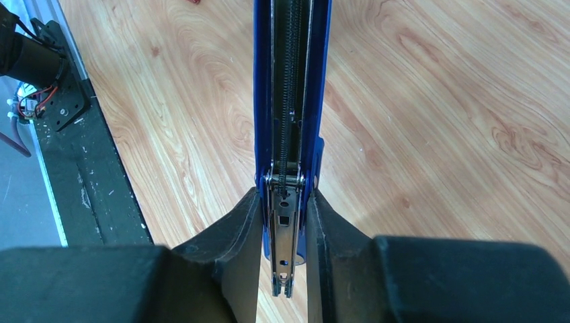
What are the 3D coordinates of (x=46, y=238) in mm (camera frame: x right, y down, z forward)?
(-328, 109, 398)

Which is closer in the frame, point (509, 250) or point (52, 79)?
point (509, 250)

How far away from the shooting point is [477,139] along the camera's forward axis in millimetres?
251

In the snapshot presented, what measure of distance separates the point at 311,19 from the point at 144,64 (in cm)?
38.9

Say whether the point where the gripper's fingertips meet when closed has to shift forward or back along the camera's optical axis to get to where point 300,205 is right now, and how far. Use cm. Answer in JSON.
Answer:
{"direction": "back", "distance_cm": 2.5}

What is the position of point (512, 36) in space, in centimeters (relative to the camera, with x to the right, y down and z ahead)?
(20.7, -11.1, 25.7)

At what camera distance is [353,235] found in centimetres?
8.3

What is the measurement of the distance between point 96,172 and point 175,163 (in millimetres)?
130

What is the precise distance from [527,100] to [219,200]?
30.7cm

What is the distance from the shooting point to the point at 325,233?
3.36 inches

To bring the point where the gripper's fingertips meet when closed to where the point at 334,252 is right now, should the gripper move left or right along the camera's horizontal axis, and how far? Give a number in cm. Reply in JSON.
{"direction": "right", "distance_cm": 1.8}

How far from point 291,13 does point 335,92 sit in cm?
22.6

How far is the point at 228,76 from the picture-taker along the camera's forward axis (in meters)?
0.351

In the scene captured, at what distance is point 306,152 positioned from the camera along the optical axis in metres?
0.112

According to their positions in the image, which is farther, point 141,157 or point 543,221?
point 141,157

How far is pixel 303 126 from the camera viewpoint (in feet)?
0.347

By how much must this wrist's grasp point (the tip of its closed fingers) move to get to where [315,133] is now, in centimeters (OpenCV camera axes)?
(1.8, -2.8, -4.3)

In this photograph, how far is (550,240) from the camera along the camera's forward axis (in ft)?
0.729

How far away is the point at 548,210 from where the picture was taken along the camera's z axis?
226mm

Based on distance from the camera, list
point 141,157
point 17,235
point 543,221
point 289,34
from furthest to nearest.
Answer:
1. point 17,235
2. point 141,157
3. point 543,221
4. point 289,34

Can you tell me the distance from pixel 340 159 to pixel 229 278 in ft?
0.772

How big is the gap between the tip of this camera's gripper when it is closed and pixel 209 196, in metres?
0.197

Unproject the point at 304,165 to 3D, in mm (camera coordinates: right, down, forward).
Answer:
(9, 2, 115)

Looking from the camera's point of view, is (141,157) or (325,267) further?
(141,157)

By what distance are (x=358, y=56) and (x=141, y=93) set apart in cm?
28.9

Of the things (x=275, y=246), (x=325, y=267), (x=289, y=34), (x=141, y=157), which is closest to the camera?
(x=325, y=267)

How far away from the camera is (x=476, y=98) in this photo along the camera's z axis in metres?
0.257
